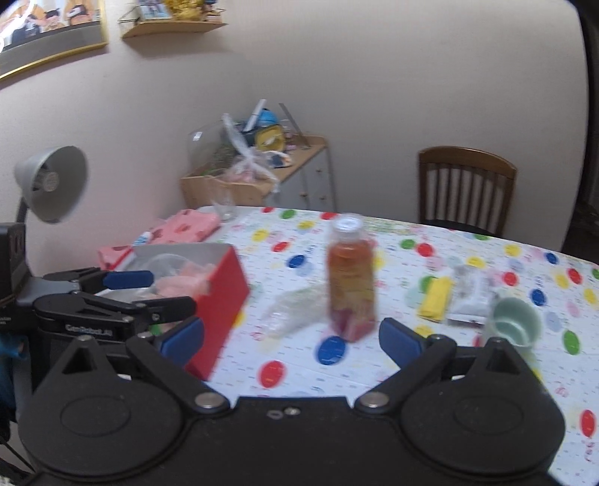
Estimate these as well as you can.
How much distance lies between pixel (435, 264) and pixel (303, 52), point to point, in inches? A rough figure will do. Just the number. 44
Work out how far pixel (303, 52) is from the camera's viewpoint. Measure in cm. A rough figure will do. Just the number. 103
